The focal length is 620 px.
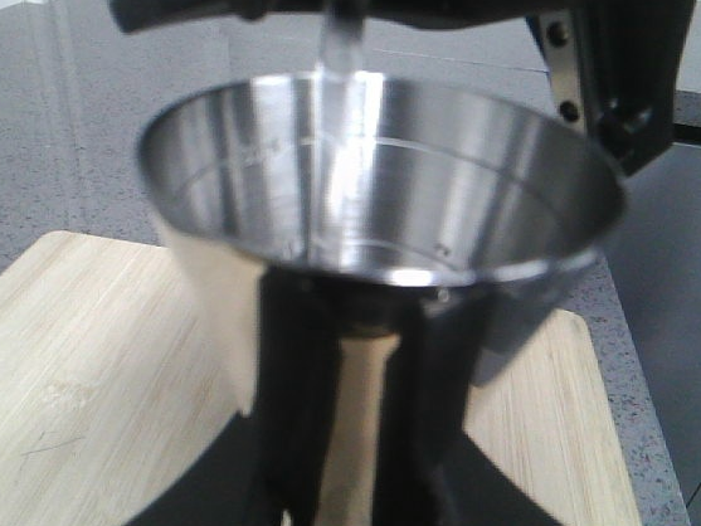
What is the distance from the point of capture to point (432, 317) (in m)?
0.062

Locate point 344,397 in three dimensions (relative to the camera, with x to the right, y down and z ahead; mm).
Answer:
(-1, 14, 67)

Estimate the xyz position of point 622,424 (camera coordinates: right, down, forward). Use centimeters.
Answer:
(11.6, 6.9, 27.2)

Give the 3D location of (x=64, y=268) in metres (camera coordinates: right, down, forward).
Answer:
(-0.138, 0.003, 0.300)

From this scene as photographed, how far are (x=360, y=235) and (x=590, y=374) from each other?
176 millimetres

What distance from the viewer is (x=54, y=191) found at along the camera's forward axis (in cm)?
39.2

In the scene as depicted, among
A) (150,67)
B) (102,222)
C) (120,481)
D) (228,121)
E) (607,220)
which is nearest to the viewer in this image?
(607,220)

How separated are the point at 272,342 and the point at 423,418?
20 mm

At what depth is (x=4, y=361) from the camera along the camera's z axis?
24.9 centimetres

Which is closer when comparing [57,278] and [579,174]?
[579,174]

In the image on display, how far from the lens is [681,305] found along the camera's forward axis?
30.83 inches

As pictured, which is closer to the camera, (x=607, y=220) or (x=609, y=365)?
(x=607, y=220)

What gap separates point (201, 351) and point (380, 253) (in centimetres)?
14.5

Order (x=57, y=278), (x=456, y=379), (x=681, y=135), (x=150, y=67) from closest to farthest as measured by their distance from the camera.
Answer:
1. (x=456, y=379)
2. (x=57, y=278)
3. (x=150, y=67)
4. (x=681, y=135)

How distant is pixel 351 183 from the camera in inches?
5.26

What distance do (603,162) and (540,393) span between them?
0.602ft

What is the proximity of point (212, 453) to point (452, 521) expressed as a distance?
0.030 meters

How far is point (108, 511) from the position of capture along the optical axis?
20.3cm

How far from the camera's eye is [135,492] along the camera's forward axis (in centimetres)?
20.9

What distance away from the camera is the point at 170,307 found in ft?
0.934

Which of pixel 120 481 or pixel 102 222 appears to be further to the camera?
pixel 102 222

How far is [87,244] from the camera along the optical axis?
0.318 m

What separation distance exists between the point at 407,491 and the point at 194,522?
2.5 cm
